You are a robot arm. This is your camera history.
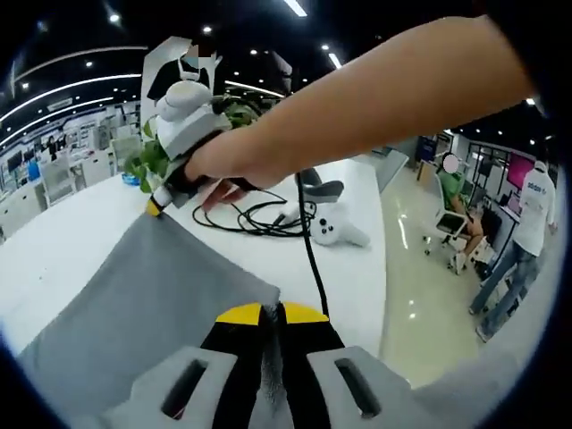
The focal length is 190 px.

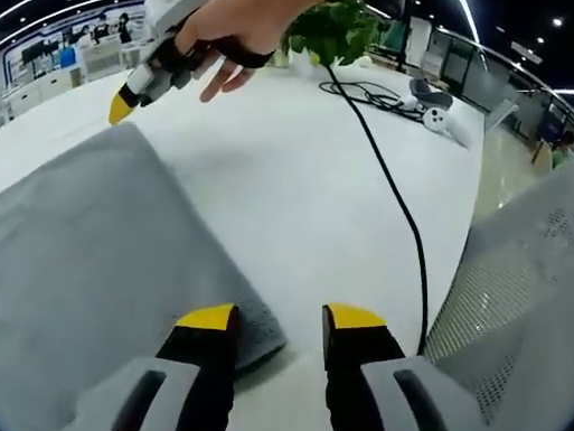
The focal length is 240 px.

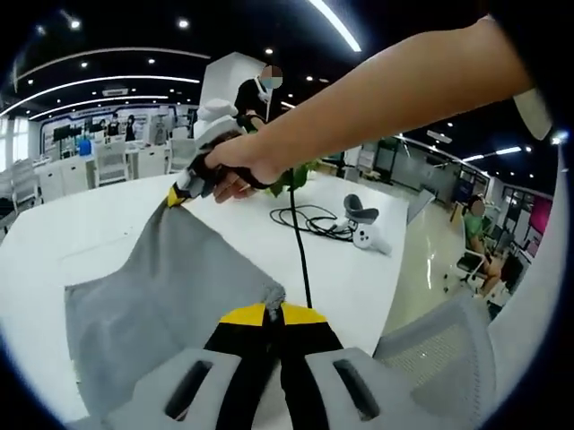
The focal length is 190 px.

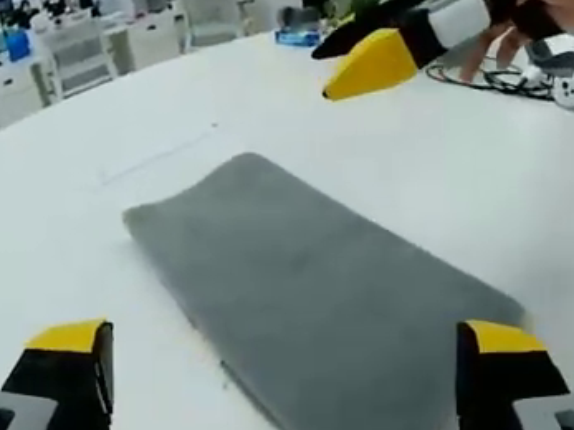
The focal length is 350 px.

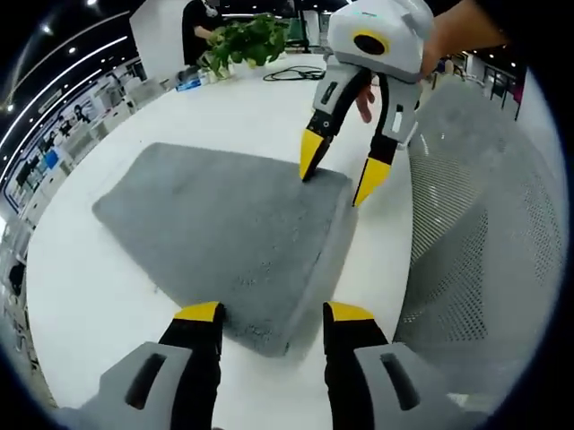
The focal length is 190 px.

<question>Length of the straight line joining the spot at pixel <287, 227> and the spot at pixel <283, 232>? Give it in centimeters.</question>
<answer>0.5cm</answer>
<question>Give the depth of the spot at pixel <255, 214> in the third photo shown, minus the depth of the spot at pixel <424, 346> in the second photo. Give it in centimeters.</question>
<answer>51.3cm</answer>
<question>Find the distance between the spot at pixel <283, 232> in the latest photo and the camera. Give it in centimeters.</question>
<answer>15.6cm</answer>
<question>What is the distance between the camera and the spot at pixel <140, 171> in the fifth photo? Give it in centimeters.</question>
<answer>25.2cm</answer>
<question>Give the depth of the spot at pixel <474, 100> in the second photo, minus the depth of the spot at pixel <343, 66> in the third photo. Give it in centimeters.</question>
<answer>111.0cm</answer>
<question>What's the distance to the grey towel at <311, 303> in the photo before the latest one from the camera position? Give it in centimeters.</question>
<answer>27.5cm</answer>
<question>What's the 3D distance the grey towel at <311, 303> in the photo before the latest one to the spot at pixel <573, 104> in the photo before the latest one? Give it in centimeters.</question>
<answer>65.1cm</answer>
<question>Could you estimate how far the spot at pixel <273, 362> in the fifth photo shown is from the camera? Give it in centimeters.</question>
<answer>11.0cm</answer>
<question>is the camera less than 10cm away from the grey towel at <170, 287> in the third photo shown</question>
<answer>No</answer>
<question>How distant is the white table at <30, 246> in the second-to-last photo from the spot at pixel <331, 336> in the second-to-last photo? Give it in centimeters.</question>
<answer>37.4cm</answer>
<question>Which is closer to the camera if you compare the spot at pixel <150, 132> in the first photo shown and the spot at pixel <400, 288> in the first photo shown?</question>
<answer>The spot at pixel <150, 132> in the first photo shown</answer>
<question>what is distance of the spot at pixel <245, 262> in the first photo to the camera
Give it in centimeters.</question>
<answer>32.3cm</answer>
